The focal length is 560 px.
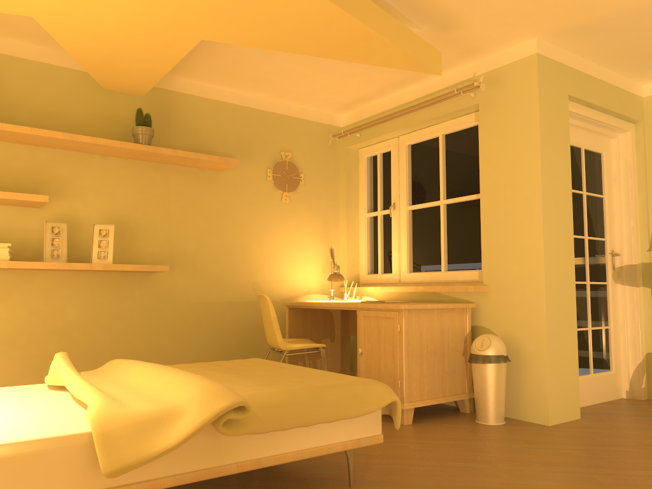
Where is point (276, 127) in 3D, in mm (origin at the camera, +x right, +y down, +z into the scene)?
(-420, -981, 4740)

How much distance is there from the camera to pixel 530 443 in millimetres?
2980

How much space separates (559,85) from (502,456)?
7.78 feet

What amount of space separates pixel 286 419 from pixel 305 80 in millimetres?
2943

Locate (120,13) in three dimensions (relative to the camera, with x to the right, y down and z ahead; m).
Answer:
(-1.00, -1.13, 2.76)

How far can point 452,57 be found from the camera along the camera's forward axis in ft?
12.7

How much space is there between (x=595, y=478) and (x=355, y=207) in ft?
10.3

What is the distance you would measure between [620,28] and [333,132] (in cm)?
241

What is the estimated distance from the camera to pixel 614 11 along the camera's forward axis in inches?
128

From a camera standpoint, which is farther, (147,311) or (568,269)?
(147,311)

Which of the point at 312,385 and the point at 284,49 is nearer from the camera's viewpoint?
the point at 312,385

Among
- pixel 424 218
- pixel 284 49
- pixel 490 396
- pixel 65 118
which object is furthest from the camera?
pixel 424 218

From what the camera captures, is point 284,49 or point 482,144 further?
point 482,144

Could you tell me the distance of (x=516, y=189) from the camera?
363cm

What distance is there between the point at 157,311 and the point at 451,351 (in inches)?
81.5

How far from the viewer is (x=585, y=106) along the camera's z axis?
397 cm

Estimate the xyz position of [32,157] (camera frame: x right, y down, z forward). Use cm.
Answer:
(-189, -56, 363)

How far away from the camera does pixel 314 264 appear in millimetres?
4875

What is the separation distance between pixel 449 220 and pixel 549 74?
1.23 meters

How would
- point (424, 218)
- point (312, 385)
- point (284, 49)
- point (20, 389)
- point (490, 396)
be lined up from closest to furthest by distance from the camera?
point (312, 385) < point (20, 389) < point (284, 49) < point (490, 396) < point (424, 218)

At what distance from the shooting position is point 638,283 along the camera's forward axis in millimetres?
4256

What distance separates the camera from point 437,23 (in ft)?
11.1

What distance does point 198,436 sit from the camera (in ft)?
6.18
